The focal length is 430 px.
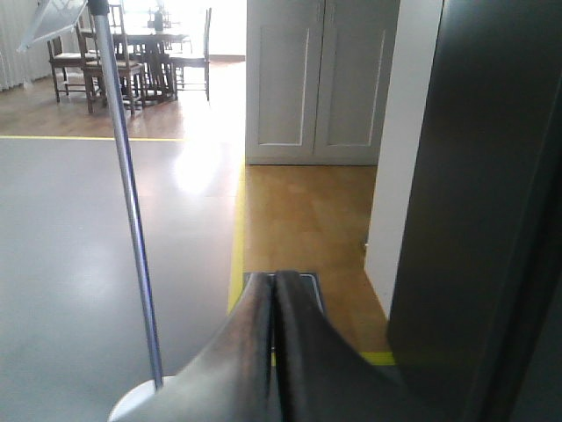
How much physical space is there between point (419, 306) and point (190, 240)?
3.681 feet

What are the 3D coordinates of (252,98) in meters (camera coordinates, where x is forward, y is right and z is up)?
(2.848, -0.119, 0.629)

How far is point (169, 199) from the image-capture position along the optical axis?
2.38 metres

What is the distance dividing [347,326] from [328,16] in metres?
1.94

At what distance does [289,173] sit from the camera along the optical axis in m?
2.75

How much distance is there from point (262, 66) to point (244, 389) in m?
2.84

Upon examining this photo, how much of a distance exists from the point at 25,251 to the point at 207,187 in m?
0.98

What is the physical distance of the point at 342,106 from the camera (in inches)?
114.45

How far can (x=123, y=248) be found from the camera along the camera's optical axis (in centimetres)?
192.3

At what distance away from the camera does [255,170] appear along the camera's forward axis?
279.3 cm

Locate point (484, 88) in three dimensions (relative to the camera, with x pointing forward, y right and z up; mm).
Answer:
(877, 426, 212)

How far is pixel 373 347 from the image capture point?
4.634 ft

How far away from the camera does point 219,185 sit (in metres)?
2.56

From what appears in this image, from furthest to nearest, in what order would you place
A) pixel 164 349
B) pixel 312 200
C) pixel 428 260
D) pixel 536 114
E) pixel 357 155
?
pixel 357 155, pixel 312 200, pixel 164 349, pixel 428 260, pixel 536 114

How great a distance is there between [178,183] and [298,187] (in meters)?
0.70

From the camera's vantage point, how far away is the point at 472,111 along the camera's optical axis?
92.0 cm

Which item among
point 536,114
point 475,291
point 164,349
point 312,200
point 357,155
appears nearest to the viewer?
point 536,114

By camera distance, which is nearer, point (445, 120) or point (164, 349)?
point (445, 120)

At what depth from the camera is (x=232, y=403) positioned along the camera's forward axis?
62 millimetres

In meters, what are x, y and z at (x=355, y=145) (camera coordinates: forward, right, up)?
(3.020, 0.585, 0.338)

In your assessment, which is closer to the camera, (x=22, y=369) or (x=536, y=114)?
(x=536, y=114)

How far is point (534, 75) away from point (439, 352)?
65.6 cm
